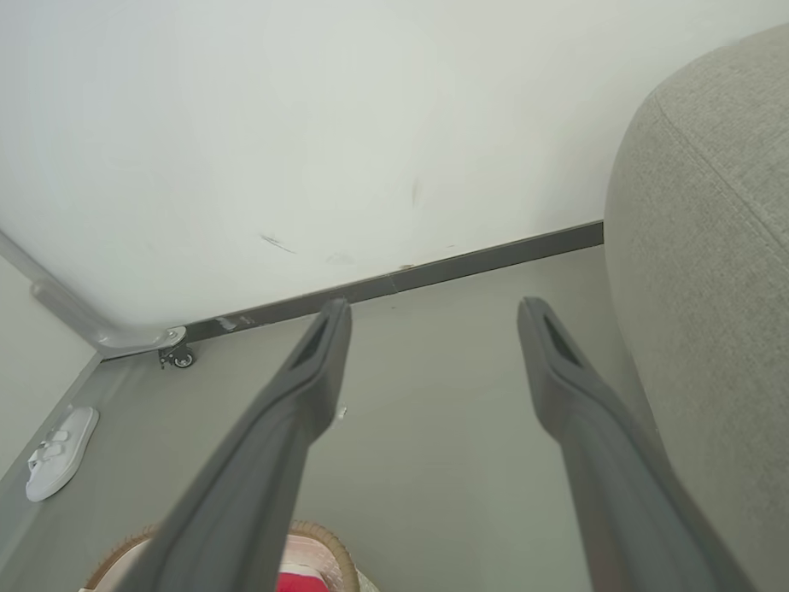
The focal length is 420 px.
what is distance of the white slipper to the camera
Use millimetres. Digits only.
736

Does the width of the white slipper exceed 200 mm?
No

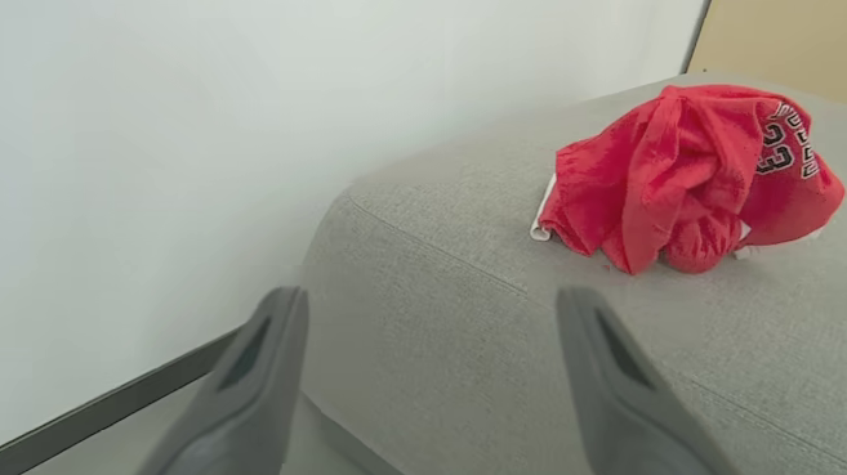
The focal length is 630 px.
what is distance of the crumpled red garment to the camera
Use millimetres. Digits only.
409

